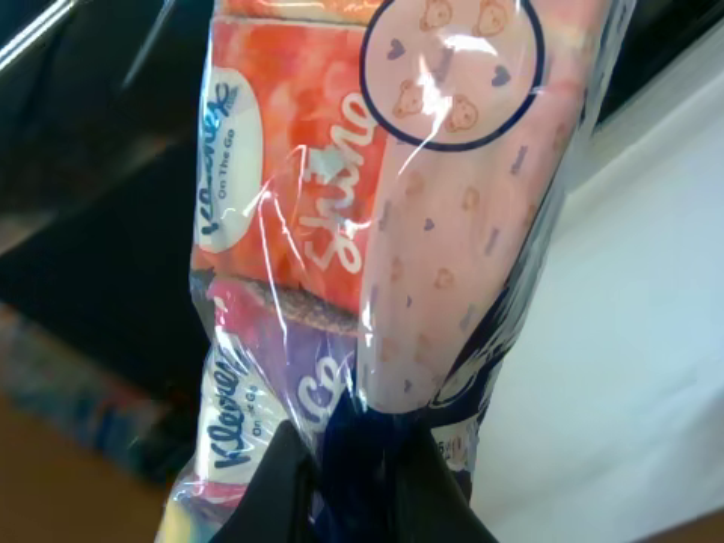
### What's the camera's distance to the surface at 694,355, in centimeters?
Roughly 41.7 cm.

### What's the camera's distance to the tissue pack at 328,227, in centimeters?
Roughly 8.1 cm.

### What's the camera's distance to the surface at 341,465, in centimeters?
Roughly 7.4 cm.

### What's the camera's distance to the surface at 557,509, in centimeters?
Roughly 54.2 cm.

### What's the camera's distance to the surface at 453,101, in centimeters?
Roughly 7.3 cm.

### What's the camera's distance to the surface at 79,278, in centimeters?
Roughly 50.3 cm.

